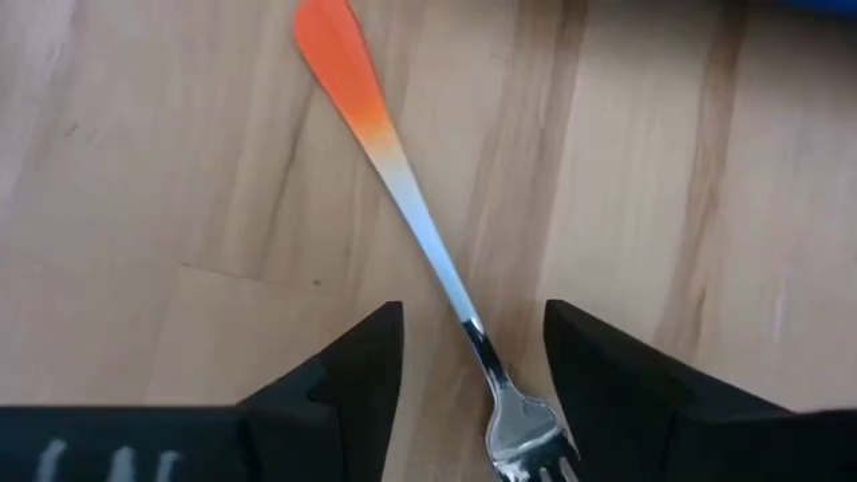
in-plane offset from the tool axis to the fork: Right 1.4cm / down 3.1cm.
